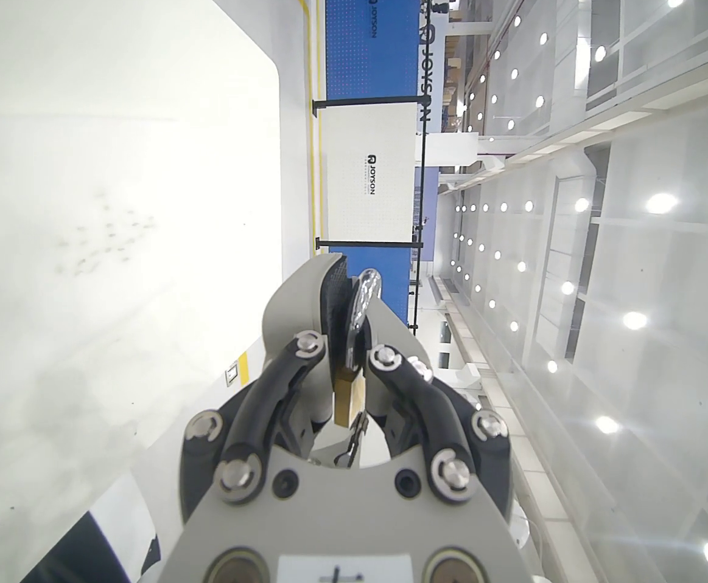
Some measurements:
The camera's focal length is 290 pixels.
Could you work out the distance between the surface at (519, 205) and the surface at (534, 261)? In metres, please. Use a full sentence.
Taking depth into account, the surface at (519, 205) and the surface at (534, 261) are 1.87 metres apart.

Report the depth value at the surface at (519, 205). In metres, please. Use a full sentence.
Judging by eye, the surface at (519, 205) is 8.66 metres from the camera.

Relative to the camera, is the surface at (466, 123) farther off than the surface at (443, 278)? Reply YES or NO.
NO

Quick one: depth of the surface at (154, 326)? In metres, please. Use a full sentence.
The picture puts the surface at (154, 326) at a depth of 0.36 metres.

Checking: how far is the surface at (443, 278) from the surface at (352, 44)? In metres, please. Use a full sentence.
Measured in 3D, the distance from the surface at (443, 278) to the surface at (352, 44) is 9.29 metres.

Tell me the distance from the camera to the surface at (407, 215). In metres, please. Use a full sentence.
In this image, the depth of the surface at (407, 215) is roughly 3.00 metres.

